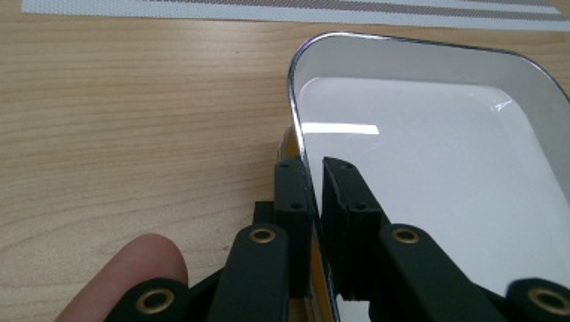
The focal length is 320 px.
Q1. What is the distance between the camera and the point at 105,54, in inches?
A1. About 6in from the camera.

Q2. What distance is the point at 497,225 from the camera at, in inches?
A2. The depth is 6in.

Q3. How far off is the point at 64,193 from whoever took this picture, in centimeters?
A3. Estimated at 12cm.

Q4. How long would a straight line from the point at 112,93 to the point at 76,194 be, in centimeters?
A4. I get 5cm.

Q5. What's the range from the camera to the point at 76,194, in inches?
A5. Close to 5in.

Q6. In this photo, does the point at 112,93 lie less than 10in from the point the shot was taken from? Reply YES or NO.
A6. YES

